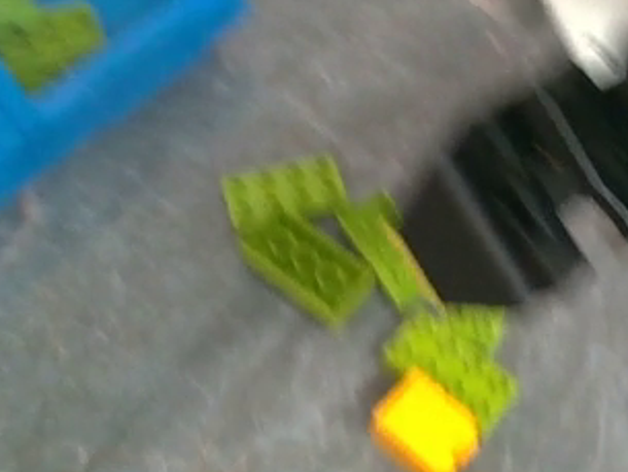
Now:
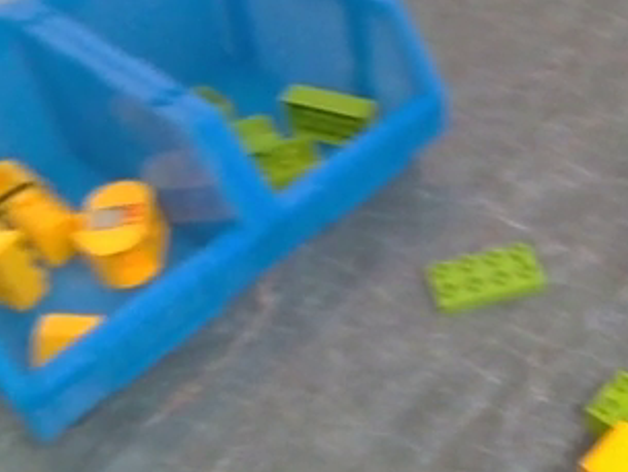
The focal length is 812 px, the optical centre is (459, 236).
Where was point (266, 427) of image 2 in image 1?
[33, 365]
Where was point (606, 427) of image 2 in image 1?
[400, 374]
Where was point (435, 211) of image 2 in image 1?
[232, 107]
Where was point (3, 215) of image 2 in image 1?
out of view
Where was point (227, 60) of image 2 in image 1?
out of view
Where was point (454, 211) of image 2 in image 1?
[253, 108]
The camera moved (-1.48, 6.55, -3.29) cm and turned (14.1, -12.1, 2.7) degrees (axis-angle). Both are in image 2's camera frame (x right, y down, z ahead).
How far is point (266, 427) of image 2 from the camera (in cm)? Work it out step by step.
Match in image 1: (33, 365)
Lens distortion: small
Corrected for the turn = (33, 365) rotated by (-14.1, 12.1, -2.7) degrees = (222, 579)
Disparity in y = 579 - 427 = 152 px
Pixels from centre = 579 - 236 = 343 px
Depth = (focal length * move down - pixels from centre * move ahead) / disparity = (812 * 6.55 - 343 * (-3.29)) / 152 = (5318.6 - (-1128.47)) / 152 = 6447.07 / 152 = 42.4 cm
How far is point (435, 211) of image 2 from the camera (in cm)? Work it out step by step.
Match in image 1: (232, 107)
Lens distortion: small
Corrected for the turn = (232, 107) rotated by (-14.1, 12.1, -2.7) degrees = (410, 316)
Disparity in y = 316 - 211 = 105 px
Pixels from centre = 316 - 236 = 80 px
Depth = (focal length * move down - pixels from centre * move ahead) / disparity = (812 * 6.55 - 80 * (-3.29)) / 105 = (5318.6 - (-263.2)) / 105 = 5581.8 / 105 = 53.2 cm
